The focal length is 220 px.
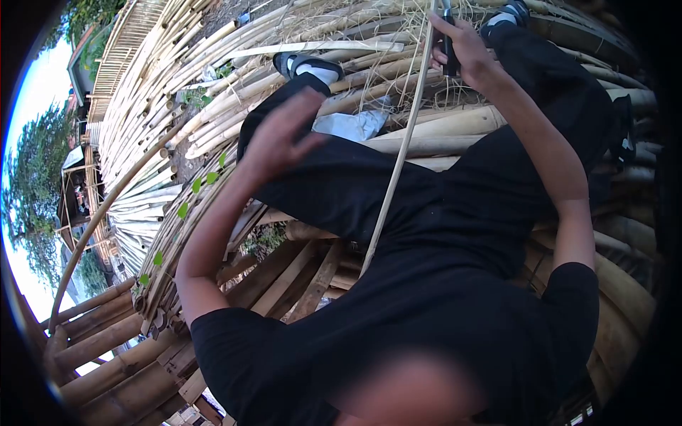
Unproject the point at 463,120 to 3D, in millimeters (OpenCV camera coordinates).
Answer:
(305, -201, 432)

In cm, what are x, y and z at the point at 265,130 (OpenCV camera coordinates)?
(-11.6, -12.0, 32.7)

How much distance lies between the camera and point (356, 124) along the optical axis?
0.65m

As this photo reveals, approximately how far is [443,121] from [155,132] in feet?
7.80

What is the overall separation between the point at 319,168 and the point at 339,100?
424 millimetres

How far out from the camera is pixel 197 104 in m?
1.31

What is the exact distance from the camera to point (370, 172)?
0.39m

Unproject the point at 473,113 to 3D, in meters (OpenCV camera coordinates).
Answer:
(0.334, -0.221, 0.423)

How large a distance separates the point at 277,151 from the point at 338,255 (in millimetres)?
450

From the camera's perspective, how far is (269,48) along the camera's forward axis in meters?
0.77

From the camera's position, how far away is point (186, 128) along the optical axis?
1201 mm

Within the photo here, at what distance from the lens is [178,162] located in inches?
61.80

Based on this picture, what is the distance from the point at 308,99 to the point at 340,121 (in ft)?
1.17

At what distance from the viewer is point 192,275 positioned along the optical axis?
0.28 meters

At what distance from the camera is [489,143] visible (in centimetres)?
33.1

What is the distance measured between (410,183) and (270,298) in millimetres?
453

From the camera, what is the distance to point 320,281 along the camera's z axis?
56.5cm

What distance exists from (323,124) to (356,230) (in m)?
0.40
